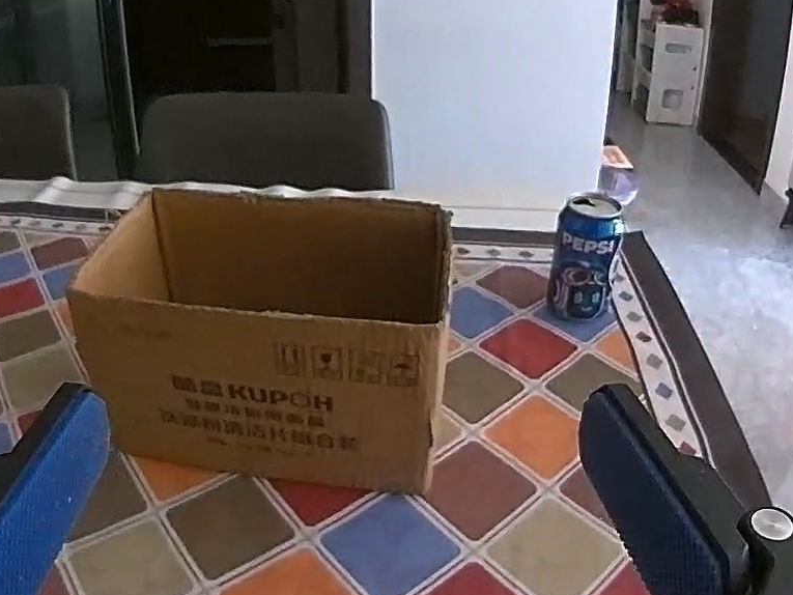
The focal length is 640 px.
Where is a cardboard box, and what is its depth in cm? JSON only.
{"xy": [245, 331], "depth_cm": 34.7}
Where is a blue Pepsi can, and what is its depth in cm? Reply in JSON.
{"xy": [591, 227], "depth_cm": 52.7}
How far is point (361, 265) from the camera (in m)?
0.482
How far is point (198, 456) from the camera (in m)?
0.409
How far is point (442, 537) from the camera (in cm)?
36.3
